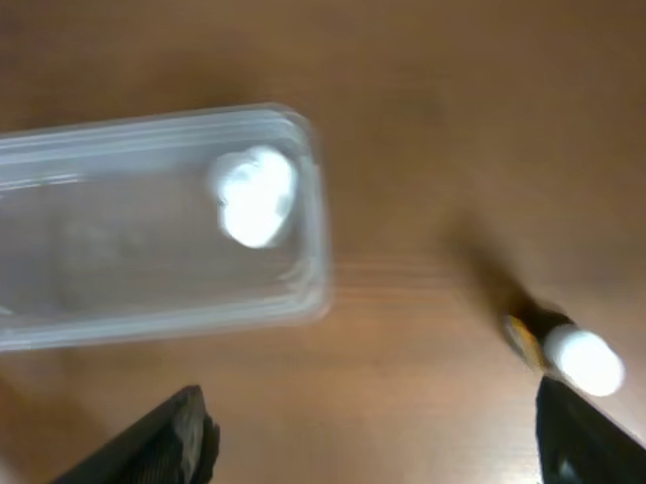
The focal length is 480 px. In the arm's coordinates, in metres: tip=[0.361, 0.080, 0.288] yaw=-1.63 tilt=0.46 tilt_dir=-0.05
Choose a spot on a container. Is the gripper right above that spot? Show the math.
Container: pixel (67, 245)
Where the gripper would land: (357, 289)
Gap right in the image ~ -0.246 m
Gap up in the image ~ 0.034 m
Image right, in the arm's axes = (cos(yaw), sin(yaw)) = (cos(-1.63), sin(-1.63)) = (-0.059, -0.998)
Image up, in the arm's axes = (-sin(yaw), cos(yaw)) = (0.998, -0.059)
Move = gap right * image right + gap up * image up = -0.246 * (-0.059, -0.998) + 0.034 * (0.998, -0.059) = (0.048, 0.244) m
Goal = tip + move = (0.361, 0.080) + (0.048, 0.244) = (0.409, 0.324) m
Distance to move = sqrt(0.048**2 + 0.244**2) = 0.249 m
Lined up (within 0.02 m)? 0.249 >= 0.02, so no
